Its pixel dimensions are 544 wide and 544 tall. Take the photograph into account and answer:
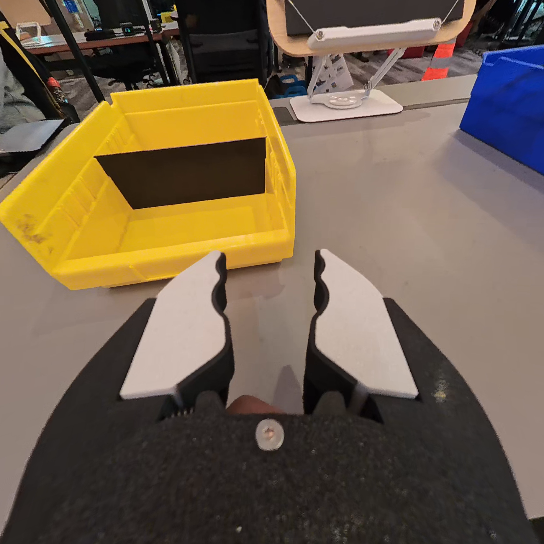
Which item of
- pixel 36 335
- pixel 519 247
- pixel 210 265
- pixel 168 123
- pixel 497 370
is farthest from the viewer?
pixel 168 123

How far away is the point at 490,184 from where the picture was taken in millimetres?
319

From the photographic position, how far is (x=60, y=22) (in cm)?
66.8

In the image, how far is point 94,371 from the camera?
0.066 meters

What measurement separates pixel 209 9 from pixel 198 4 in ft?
0.193

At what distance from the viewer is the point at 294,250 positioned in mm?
267

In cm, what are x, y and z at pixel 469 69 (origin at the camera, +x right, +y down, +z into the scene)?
(237.7, -244.7, 282.9)

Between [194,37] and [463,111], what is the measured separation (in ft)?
5.284

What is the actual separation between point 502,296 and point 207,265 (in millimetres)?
260

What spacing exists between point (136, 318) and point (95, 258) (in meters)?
0.162

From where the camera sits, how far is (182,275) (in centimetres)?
10.4

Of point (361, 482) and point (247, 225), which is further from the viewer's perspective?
point (247, 225)

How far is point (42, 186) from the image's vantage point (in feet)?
0.647

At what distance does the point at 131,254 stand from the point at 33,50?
8.283 feet

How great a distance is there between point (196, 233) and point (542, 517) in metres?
0.340

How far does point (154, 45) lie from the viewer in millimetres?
1394

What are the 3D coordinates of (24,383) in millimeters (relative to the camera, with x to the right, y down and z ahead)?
(-200, 89, 194)

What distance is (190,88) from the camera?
0.340m

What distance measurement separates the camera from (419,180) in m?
0.336

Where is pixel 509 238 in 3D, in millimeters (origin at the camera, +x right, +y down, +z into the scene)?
(256, -37, 256)

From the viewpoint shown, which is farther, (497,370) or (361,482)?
(497,370)

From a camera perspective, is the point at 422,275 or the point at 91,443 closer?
the point at 91,443

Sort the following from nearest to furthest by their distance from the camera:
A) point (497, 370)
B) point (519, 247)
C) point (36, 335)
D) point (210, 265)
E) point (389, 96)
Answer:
point (210, 265) → point (497, 370) → point (36, 335) → point (519, 247) → point (389, 96)
